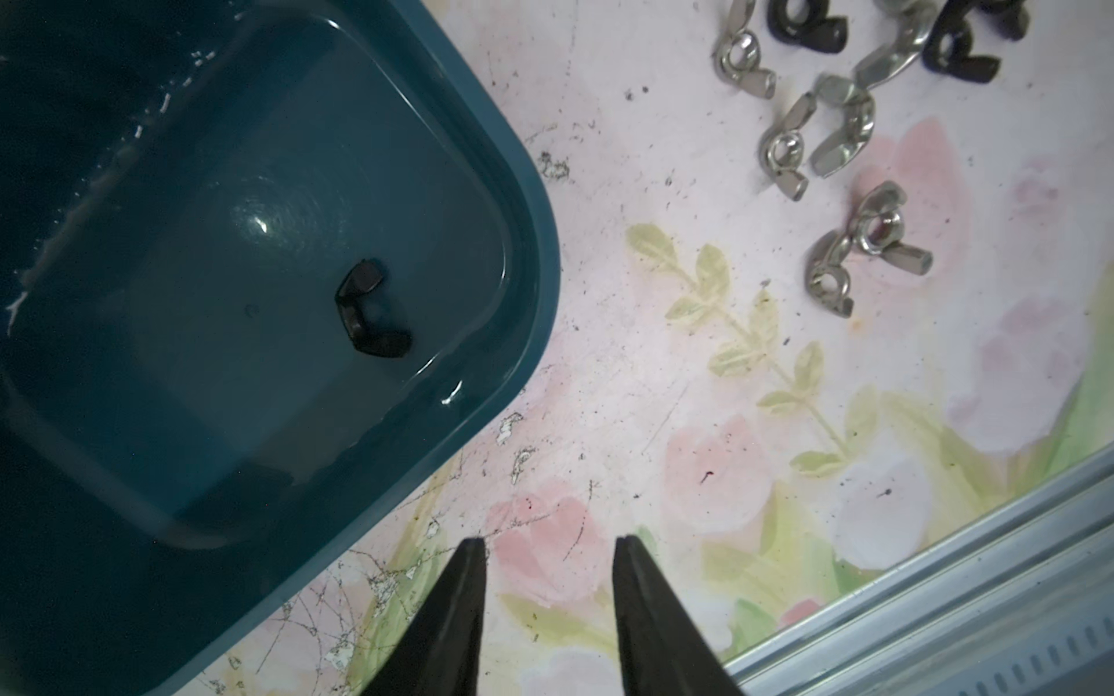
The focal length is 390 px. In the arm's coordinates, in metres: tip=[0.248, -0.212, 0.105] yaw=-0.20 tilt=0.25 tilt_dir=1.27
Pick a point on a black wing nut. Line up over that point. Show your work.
Black wing nut: at (354, 318)
Where the gripper would land: (545, 408)
Error right in the image ~ -0.080 m
Error up in the image ~ 0.042 m
Image right, in the arm's axes = (cos(yaw), sin(yaw)) = (cos(-0.20), sin(-0.20)) = (0.980, -0.199)
Image up, in the arm's axes = (-sin(yaw), cos(yaw)) = (0.199, 0.980)
Move = error right * image right + error up * image up = -0.080 * (0.980, -0.199) + 0.042 * (0.199, 0.980) = (-0.070, 0.057) m
New position = tip + move = (0.248, -0.212) + (-0.070, 0.057) = (0.178, -0.155) m
Length of the move = sqrt((-0.070)**2 + 0.057**2) = 0.090 m
Lined up to begin with (within 0.02 m)? 0.090 >= 0.02, so no
